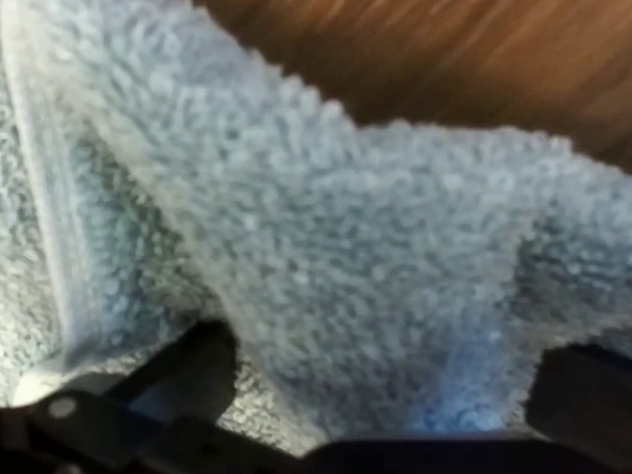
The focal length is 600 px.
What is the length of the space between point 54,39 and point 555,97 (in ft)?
0.284

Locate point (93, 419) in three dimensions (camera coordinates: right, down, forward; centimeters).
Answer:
(-3.6, 2.9, 9.4)

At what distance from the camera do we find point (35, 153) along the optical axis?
0.355ft

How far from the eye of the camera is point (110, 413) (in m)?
0.095

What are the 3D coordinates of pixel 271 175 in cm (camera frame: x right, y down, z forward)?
(-0.8, -1.1, 10.4)

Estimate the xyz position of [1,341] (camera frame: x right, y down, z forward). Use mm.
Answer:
(-71, 23, 130)

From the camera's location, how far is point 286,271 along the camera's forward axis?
11.4 centimetres

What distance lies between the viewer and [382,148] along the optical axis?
0.106 metres

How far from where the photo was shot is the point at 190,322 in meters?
0.135

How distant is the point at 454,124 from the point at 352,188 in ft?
0.080

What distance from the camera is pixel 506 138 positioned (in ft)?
0.356

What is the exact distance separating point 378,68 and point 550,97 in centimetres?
3.1

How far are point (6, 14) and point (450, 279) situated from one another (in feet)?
0.297

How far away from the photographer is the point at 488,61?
0.351ft

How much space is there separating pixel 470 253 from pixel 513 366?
35mm

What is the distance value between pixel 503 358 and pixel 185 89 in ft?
0.279

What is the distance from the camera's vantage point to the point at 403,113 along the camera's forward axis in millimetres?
113

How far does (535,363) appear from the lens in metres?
0.133
